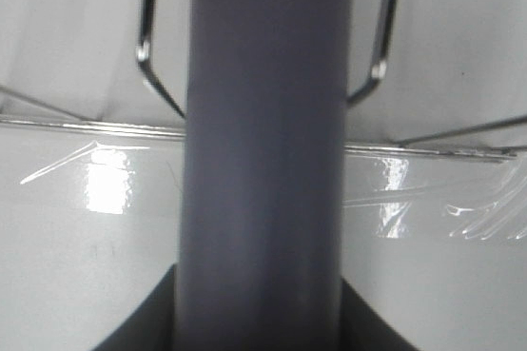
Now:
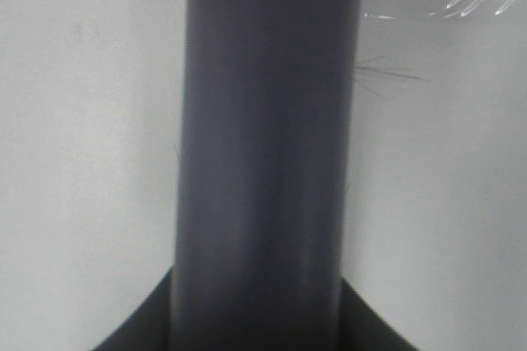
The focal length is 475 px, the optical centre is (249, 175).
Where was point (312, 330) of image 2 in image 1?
on the gripper
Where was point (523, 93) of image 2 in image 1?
out of view
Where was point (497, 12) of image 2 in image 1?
[519, 234]
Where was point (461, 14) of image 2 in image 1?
[482, 237]
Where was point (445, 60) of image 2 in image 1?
[468, 281]
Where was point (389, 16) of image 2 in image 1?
[407, 237]
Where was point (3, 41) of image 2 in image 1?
[20, 261]
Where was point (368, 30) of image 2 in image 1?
[386, 251]
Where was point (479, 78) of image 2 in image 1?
[505, 299]
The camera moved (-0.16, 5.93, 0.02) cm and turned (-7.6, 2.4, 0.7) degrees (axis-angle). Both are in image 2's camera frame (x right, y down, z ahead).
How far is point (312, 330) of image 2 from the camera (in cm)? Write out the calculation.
Match in image 1: it moves with the camera, so can't triangulate
Depth ≈ 9.2 cm
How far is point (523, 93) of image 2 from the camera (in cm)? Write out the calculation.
Match in image 1: out of view, so can't triangulate
Depth ≈ 19.2 cm
